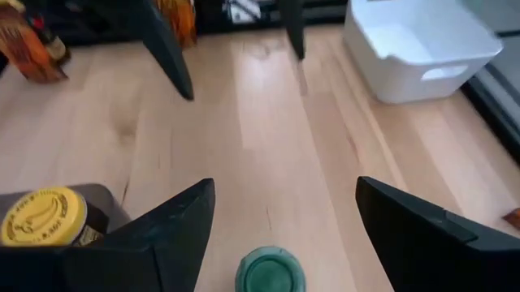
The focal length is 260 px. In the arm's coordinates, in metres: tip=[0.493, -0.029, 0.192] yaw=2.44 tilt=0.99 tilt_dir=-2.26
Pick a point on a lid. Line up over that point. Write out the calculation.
Lid: at (270, 272)
Spot straight below the gripper: (278, 245)
Gap right in the image ≈ -0.006 m
Gap up in the image ≈ -0.017 m
Image right, in the arm's axes = (cos(yaw), sin(yaw)) = (cos(2.44), sin(2.44)) = (-0.764, 0.645)
Image up, in the arm's axes = (-sin(yaw), cos(yaw)) = (-0.645, -0.764)
Move = gap right × image right + gap up × image up = -0.006 × (-0.764, 0.645) + (-0.017) × (-0.645, -0.764) = (0.016, 0.009) m
Goal = tip + move = (0.493, -0.029) + (0.016, 0.009) = (0.509, -0.020) m
Length of the move = √(0.016² + 0.009²) = 0.018 m
Lined up already (within 0.02 m)? 0.018 < 0.02, so yes
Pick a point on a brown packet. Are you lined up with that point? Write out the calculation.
Brown packet: at (22, 48)
Spot straight below the gripper: (278, 245)
Gap right in the image ≈ -0.339 m
Gap up in the image ≈ 0.268 m
Image right, in the arm's axes = (cos(yaw), sin(yaw)) = (cos(2.44), sin(2.44)) = (-0.764, 0.645)
Image up, in the arm's axes = (-sin(yaw), cos(yaw)) = (-0.645, -0.764)
Move = gap right × image right + gap up × image up = -0.339 × (-0.764, 0.645) + 0.268 × (-0.645, -0.764) = (0.086, -0.423) m
Goal = tip + move = (0.493, -0.029) + (0.086, -0.423) = (0.579, -0.452) m
Length of the move = √(0.086² + (-0.423)²) = 0.432 m
Lined up (within 0.02 m)? 0.432 ≥ 0.02, so no
